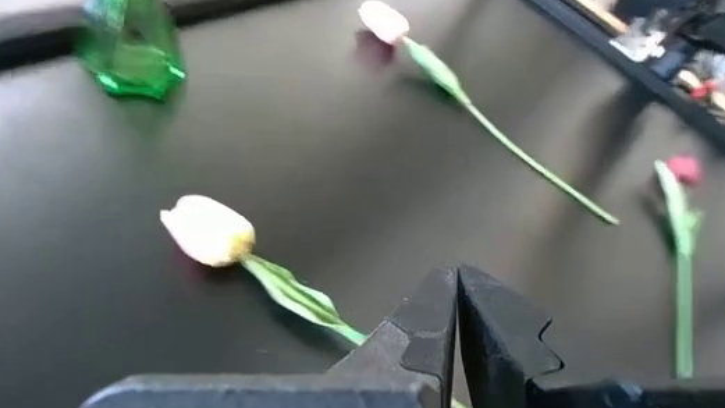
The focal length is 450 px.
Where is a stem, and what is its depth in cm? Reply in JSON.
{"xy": [599, 212], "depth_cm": 45.4}
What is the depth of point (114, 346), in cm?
23.8
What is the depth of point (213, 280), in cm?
27.7
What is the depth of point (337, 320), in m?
0.279
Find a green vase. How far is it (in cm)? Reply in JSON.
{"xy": [128, 46], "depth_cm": 31.7}
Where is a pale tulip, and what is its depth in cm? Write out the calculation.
Location: (212, 233)
Edge pixels: (170, 210), (247, 254)
Span in the image = √((247 - 170)² + (254 - 210)²) = 89 px
Physical span ≈ 5.4 cm
Depth = focal length · physical span / span in the image = 450 · 5.4 / 89 = 27.3 cm
